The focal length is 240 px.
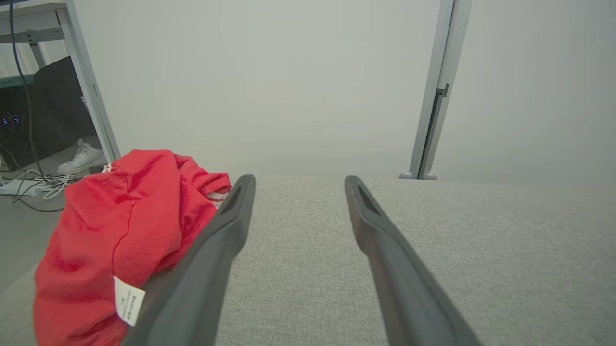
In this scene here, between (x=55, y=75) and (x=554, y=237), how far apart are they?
1.847 meters

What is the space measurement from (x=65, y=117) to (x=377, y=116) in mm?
1635

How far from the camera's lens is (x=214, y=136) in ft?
2.413

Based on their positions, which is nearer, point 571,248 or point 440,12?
point 571,248

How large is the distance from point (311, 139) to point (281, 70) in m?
0.208

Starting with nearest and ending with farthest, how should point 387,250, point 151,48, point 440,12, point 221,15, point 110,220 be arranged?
point 387,250, point 110,220, point 440,12, point 221,15, point 151,48

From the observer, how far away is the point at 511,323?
19.0cm

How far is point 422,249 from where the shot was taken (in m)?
0.267

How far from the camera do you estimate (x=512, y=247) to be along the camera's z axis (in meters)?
0.265

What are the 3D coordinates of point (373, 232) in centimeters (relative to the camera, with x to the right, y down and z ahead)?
(2.1, 2.0, 7.4)

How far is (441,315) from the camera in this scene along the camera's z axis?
0.052m

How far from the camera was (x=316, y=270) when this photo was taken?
9.65 inches

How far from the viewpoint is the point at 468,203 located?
352 millimetres

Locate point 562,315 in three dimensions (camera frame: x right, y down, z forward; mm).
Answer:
(225, 131, 192)

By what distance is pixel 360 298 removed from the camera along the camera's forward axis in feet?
0.709

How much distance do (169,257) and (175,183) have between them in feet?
0.255

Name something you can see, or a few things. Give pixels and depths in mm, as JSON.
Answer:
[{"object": "white shoe", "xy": [79, 159], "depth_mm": 1212}, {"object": "garment", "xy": [120, 230], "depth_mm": 209}]
